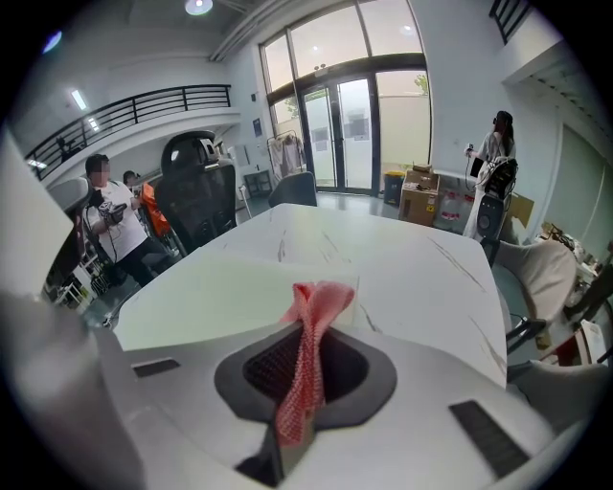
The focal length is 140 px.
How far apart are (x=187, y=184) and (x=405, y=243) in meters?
0.77

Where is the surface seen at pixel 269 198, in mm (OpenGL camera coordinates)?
(-308, 390, -1067)

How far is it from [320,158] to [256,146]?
6.095ft

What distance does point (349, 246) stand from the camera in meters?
0.31

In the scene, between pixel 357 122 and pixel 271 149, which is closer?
pixel 357 122

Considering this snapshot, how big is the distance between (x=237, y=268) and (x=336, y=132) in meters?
3.31

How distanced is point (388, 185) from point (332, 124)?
5.490 ft

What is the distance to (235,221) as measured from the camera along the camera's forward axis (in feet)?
2.90

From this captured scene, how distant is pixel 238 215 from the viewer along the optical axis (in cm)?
327.9

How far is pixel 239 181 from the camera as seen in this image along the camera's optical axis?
12.957ft

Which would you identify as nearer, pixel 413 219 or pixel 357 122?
pixel 413 219

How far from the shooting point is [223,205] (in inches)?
29.91

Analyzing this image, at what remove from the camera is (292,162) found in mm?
2927

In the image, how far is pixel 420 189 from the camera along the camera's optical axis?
1.60m

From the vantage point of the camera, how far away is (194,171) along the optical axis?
0.46m

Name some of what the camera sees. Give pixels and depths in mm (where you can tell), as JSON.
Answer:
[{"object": "cloth", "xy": [311, 311]}, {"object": "board", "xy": [221, 298], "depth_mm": 234}]

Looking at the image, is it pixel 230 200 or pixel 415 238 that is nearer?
pixel 415 238

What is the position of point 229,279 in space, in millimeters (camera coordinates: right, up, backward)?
(-164, -64, -272)
